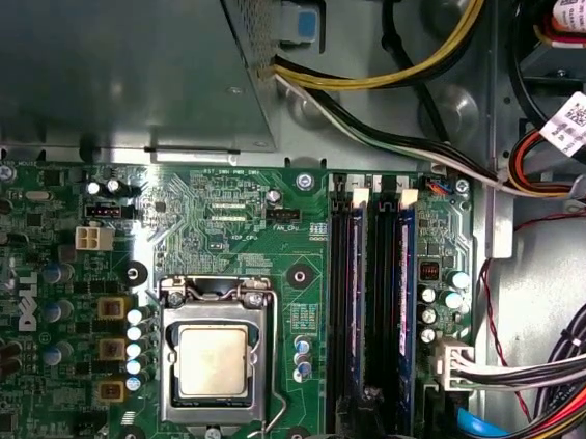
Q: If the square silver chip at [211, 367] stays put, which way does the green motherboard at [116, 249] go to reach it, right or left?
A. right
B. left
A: A
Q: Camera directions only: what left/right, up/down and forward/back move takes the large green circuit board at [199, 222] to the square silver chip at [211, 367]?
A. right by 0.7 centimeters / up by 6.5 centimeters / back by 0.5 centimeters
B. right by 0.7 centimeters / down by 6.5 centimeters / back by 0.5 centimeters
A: B
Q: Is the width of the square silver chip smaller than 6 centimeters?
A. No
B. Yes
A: B
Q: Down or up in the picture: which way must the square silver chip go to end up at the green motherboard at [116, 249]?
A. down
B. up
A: B
